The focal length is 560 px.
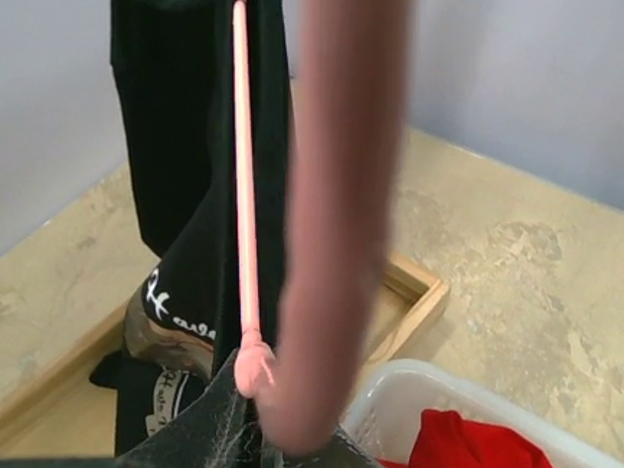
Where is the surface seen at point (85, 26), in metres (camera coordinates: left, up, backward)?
(0.254, 0.232, -0.632)

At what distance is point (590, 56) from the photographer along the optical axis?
0.65m

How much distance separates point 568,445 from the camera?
396 mm

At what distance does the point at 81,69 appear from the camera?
650mm

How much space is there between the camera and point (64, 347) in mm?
569

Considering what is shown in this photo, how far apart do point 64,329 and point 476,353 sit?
43.1cm

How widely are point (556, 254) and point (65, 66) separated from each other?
0.60 m

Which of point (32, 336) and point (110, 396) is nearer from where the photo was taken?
point (110, 396)

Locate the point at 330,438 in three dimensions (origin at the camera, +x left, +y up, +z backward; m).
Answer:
(-0.003, -0.032, -0.086)

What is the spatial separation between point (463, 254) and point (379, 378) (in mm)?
261

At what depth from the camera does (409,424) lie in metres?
0.46

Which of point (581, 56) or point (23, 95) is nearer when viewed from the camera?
point (23, 95)

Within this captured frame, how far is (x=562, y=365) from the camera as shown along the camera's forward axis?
1.812ft

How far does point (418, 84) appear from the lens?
80.2 cm

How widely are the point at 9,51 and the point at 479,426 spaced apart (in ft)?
1.86

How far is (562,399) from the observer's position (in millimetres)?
528

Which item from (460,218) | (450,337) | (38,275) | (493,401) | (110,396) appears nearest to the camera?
(493,401)

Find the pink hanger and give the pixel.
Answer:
[245,176]
